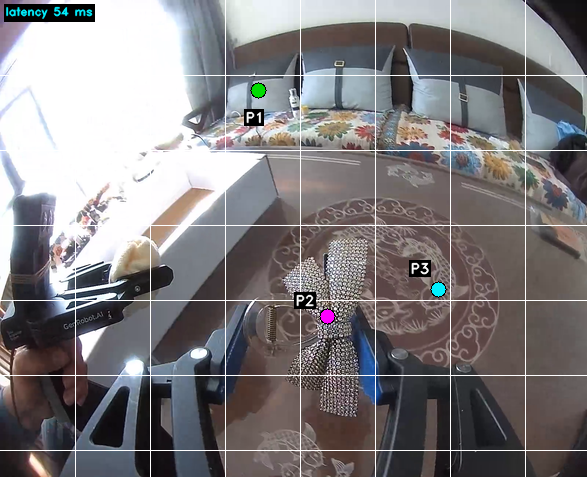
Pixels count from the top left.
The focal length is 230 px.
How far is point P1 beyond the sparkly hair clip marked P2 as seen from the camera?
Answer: With the sparkly hair clip marked P2 set to zero depth, point P1 sits at 1083 millimetres.
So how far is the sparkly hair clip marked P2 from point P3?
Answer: As the crow flies, the sparkly hair clip marked P2 to point P3 is 243 millimetres.
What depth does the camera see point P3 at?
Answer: As far as I can tell, point P3 is 266 millimetres from the camera.
